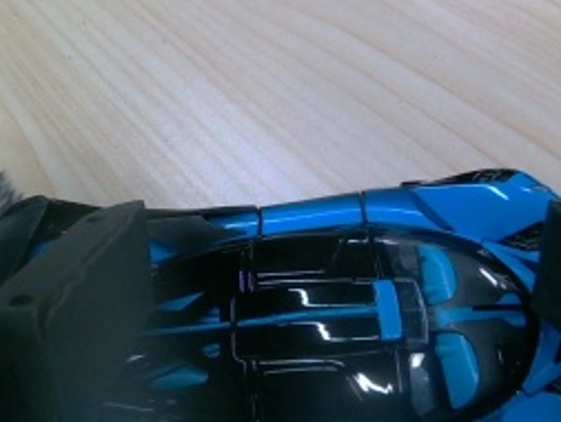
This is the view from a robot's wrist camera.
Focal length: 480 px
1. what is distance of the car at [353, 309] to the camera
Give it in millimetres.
The camera is 91 millimetres from the car at [353, 309].
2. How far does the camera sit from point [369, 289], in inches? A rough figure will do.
I'd estimate 4 inches.
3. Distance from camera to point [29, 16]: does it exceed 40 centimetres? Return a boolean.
False
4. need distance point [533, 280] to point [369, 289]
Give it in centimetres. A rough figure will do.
Best guess: 4 centimetres.
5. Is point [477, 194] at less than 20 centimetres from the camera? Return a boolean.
True
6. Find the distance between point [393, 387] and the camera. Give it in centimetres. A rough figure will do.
Point [393, 387] sits about 9 centimetres away.
